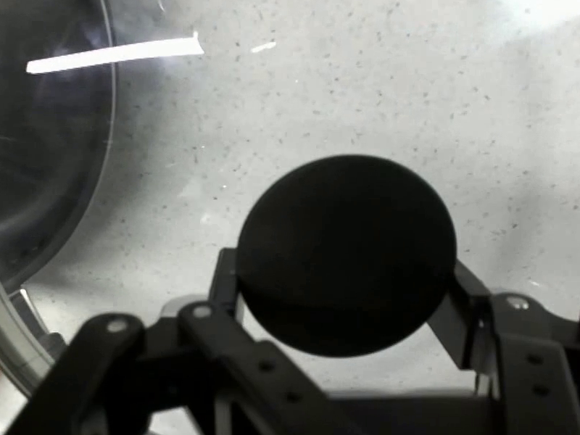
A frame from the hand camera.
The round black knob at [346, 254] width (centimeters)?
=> 5.8 cm
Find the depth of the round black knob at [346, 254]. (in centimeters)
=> 14.2 cm
